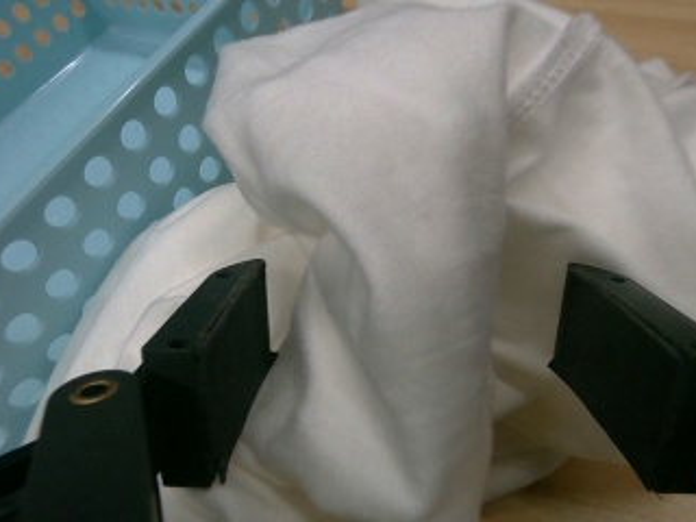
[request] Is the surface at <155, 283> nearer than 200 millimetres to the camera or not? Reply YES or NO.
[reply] YES
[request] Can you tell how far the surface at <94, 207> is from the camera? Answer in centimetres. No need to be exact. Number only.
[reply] 14
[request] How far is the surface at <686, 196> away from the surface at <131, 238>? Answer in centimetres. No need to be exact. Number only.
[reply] 15
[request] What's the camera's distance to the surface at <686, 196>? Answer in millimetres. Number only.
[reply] 88
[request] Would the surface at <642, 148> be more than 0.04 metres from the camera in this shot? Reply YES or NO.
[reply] YES
